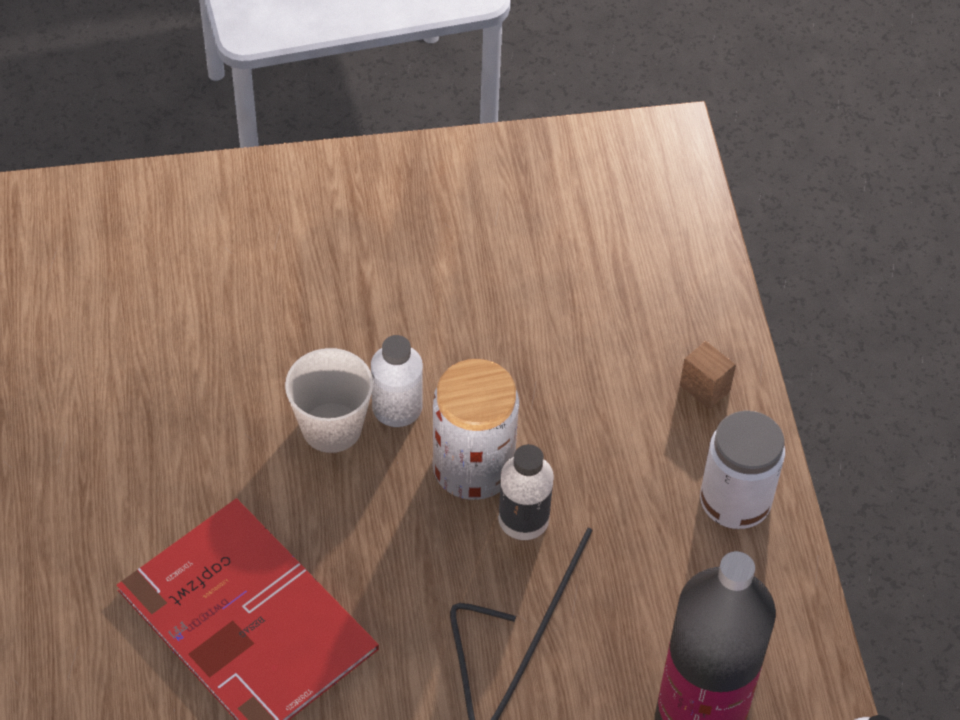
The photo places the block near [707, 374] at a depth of 2.27 m.
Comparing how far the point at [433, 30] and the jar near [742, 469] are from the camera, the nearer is the jar near [742, 469].
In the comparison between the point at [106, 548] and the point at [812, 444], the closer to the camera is the point at [106, 548].
